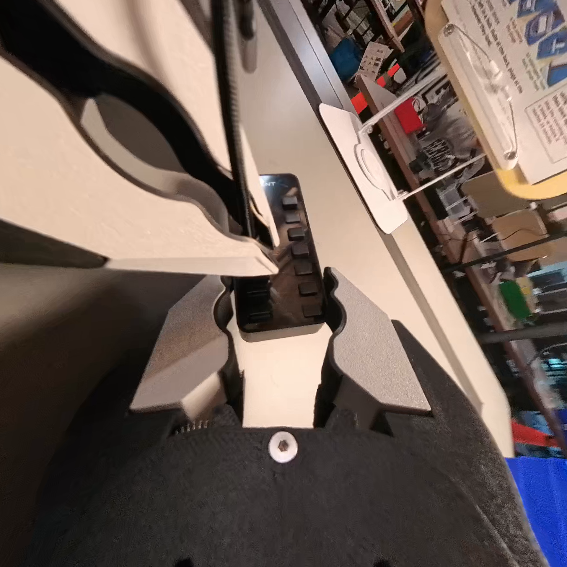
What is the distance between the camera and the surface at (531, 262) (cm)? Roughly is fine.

Its depth is about 210 cm.

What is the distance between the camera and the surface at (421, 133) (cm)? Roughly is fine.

Its depth is about 187 cm.

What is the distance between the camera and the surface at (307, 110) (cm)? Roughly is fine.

Its depth is about 34 cm.

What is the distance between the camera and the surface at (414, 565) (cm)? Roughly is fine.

Its depth is about 4 cm.

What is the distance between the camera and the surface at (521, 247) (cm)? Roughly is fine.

Its depth is about 119 cm.

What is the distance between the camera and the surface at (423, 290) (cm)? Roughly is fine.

Its depth is about 41 cm.

